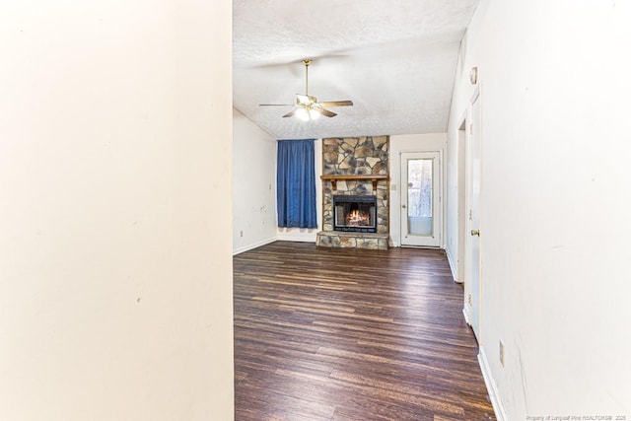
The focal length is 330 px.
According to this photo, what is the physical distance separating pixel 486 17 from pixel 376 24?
1.16m

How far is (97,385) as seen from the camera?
0.73 meters

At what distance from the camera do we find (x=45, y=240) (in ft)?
2.03

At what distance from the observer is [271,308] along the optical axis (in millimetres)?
3301

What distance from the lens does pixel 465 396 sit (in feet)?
6.13

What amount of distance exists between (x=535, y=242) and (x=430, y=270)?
3.67 m

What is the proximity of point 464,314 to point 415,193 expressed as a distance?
4021 millimetres

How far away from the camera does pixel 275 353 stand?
7.88 feet

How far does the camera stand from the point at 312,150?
741 cm

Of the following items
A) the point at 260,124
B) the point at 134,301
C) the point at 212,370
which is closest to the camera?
the point at 134,301

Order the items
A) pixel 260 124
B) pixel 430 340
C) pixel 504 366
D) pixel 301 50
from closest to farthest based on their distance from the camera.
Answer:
pixel 504 366 < pixel 430 340 < pixel 301 50 < pixel 260 124

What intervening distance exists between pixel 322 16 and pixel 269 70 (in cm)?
152

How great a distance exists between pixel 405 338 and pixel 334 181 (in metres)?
5.00

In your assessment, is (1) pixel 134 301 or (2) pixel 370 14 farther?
(2) pixel 370 14

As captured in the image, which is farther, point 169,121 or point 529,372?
point 529,372

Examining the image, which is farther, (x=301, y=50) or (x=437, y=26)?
(x=301, y=50)

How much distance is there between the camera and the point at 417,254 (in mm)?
5941

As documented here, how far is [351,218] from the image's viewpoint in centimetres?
737

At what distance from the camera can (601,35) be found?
839 mm

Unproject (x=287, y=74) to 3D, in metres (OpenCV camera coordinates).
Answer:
(-0.39, -1.87, 4.52)

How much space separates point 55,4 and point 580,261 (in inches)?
54.6

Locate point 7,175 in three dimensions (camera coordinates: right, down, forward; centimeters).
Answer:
(-52, -6, 56)

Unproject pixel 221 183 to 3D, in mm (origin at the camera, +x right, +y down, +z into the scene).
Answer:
(-318, -90, 1114)
